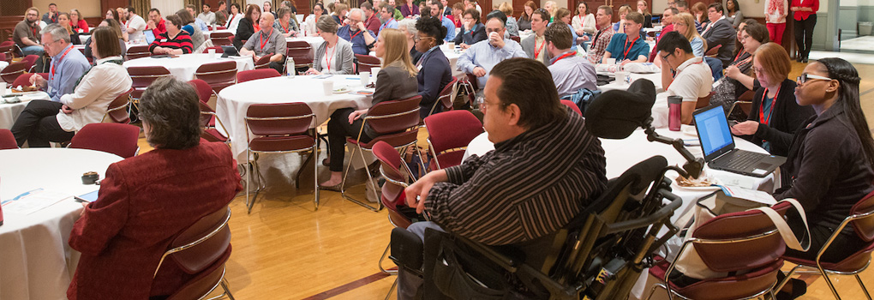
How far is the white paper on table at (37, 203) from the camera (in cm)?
274.0
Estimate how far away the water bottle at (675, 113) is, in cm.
380.9
